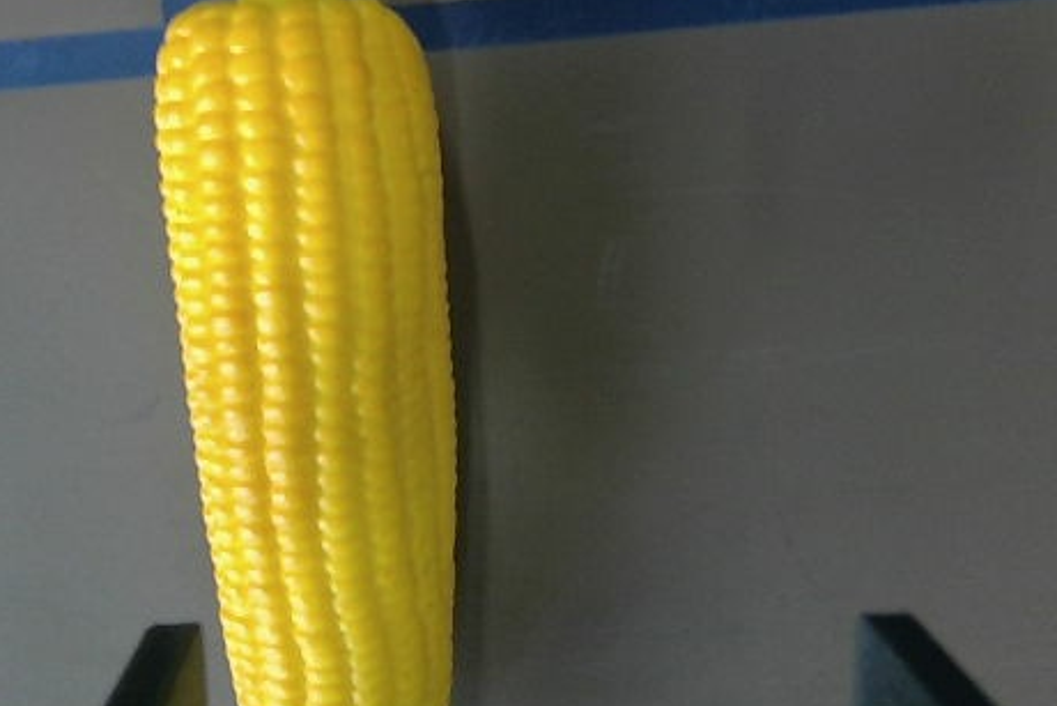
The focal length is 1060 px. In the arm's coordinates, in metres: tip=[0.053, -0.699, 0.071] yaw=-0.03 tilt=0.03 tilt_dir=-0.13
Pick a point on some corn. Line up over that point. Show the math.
Corn: pixel (309, 396)
Spot straight below the gripper: (487, 495)
Gap right in the image ≈ -0.033 m
Gap up in the image ≈ 0.033 m
Image right, in the arm's axes = (cos(yaw), sin(yaw)) = (cos(-0.03), sin(-0.03)) = (1.000, -0.030)
Image up, in the arm's axes = (-sin(yaw), cos(yaw)) = (0.030, 1.000)
Move = gap right · image right + gap up · image up = -0.033 · (1.000, -0.030) + 0.033 · (0.030, 1.000) = (-0.032, 0.034) m
Target = tip + move = (0.053, -0.699) + (-0.032, 0.034) = (0.021, -0.665) m
Distance to move = √((-0.032)² + 0.034²) = 0.047 m
Lined up already (within 0.02 m)? 0.047 ≥ 0.02, so no
